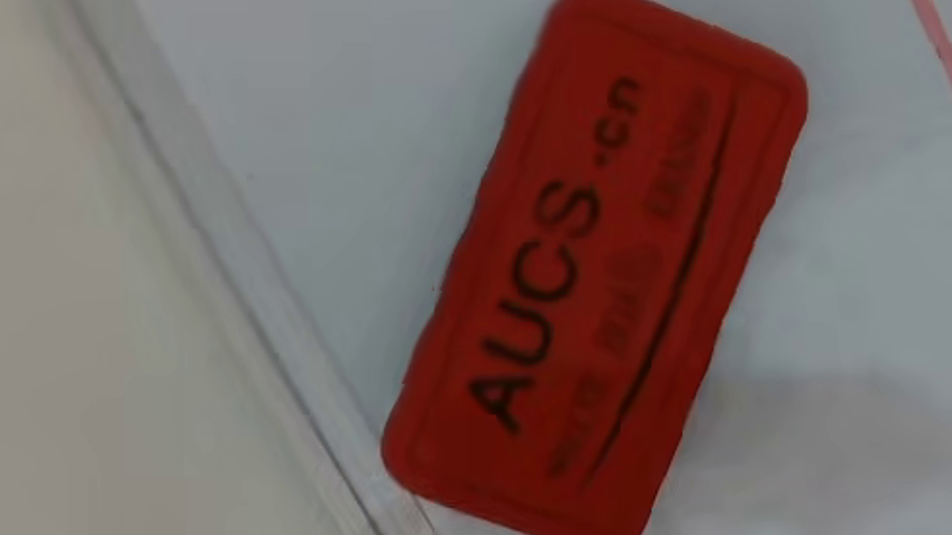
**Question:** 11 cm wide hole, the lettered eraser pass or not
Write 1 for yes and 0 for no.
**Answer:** 1

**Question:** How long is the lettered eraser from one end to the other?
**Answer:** Around 10.2 cm.

